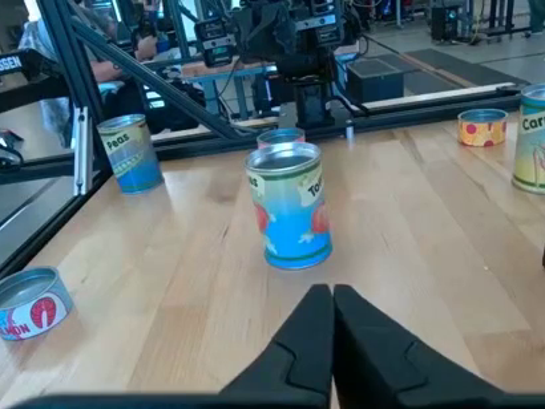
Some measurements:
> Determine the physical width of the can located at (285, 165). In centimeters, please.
The real width of the can located at (285, 165) is roughly 6 cm.
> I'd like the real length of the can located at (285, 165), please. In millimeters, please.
Measured along its longest side, the can located at (285, 165) is about 115 mm.
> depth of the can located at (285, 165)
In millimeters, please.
Seen from the camera, the can located at (285, 165) lies at a depth of 365 mm.
